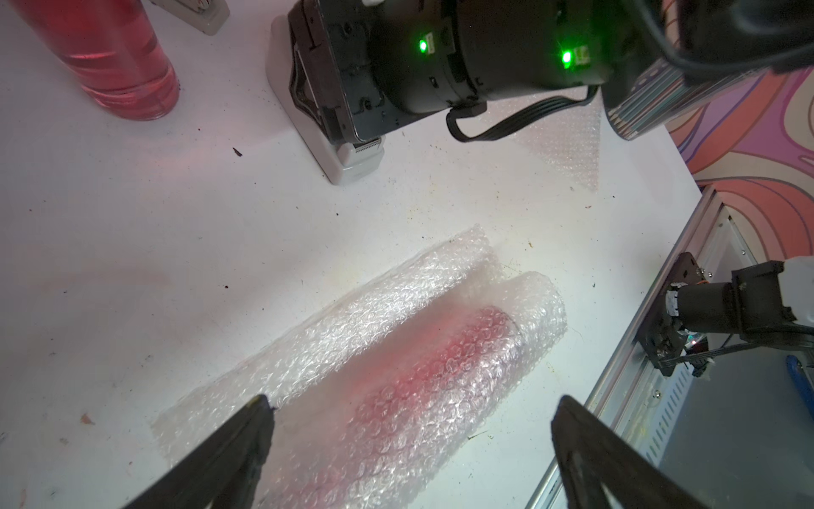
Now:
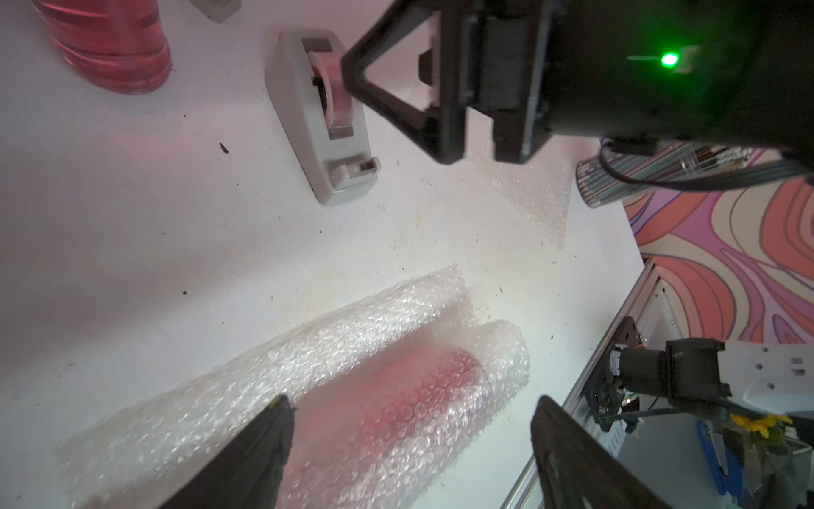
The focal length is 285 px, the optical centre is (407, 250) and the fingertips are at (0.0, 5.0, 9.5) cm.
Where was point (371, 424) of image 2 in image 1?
[405, 382]
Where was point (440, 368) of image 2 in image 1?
[468, 325]
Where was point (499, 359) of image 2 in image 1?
[529, 309]
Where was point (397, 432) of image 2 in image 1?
[431, 387]
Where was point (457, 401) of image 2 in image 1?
[488, 353]
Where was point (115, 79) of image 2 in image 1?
[136, 109]
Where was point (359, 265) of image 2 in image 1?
[379, 240]
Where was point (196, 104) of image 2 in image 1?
[207, 116]
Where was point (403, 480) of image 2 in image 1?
[442, 430]
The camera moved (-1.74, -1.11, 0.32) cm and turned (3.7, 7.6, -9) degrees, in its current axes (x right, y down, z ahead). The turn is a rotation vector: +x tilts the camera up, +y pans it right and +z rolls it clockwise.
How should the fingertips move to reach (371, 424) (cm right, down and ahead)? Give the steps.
In image 1: (405, 382)
Lens distortion: small, but non-square pixels can throw off triangulation
Estimated depth ≈ 18.6 cm
Right of the camera ≈ -2.4 cm
Down from the camera ≈ 10.7 cm
Offset = (right, down, depth) − fingertips = (-2.4, 10.7, 18.6) − (0.0, 5.0, 9.5) = (-2.4, 5.7, 9.1) cm
Between the fingers? no
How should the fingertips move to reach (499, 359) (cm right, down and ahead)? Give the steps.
In image 1: (529, 309)
Lens distortion: small
With the camera's turn undone = (529, 309) rotated by (-3.7, -7.6, 9) degrees = (477, 340)
Parallax in x = 477 − 499 = -22 px
Pixels from centre = 477 − 407 = 70 px
Depth = (focal length × move right − pixels from centre × move ahead) ÷ parallax = (285 × (-1.74) − 70 × 0.32) ÷ (-22) = (-495.9 − 22.4) ÷ (-22) = -518.3 ÷ (-22) = 23.6 cm
Right of the camera ≈ 7.6 cm
Down from the camera ≈ 8.4 cm
Offset = (right, down, depth) − fingertips = (7.6, 8.4, 23.6) − (0.0, 5.0, 9.5) = (7.6, 3.4, 14.1) cm
Between the fingers? no
